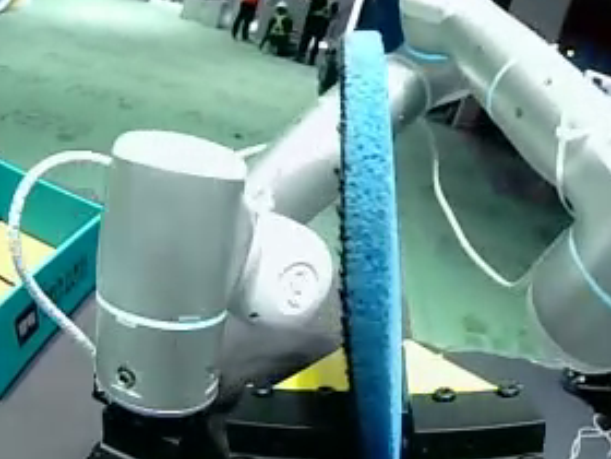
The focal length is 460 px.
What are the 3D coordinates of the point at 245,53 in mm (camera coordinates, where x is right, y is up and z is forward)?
(-959, 2527, 6433)

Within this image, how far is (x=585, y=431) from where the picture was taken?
1.633 metres

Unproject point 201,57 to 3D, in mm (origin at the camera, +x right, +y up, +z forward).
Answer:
(-1424, 2159, 5645)

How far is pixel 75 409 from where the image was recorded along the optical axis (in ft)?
1.877

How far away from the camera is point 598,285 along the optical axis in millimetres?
284

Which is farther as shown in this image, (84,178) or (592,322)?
(84,178)

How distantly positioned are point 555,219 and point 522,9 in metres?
3.166

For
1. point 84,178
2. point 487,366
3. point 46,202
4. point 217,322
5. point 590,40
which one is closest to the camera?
point 217,322

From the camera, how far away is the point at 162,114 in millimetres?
3802

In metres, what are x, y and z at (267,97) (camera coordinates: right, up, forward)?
(-0.454, 1.440, 4.981)

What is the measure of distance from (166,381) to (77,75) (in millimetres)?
4647

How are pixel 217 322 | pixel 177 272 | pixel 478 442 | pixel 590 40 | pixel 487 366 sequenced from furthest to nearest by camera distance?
pixel 590 40
pixel 487 366
pixel 217 322
pixel 177 272
pixel 478 442

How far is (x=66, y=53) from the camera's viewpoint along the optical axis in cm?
453.0

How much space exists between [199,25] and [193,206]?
25.213 feet

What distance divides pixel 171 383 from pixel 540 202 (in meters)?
4.762

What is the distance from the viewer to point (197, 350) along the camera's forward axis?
303 millimetres

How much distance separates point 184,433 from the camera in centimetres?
32.0

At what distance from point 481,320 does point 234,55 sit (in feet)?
17.044

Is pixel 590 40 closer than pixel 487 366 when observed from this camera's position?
No

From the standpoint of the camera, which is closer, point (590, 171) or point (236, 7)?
point (590, 171)

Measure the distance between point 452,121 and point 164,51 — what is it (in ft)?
12.908

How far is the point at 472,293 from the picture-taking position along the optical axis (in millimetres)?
2588

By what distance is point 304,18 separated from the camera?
21.055 ft
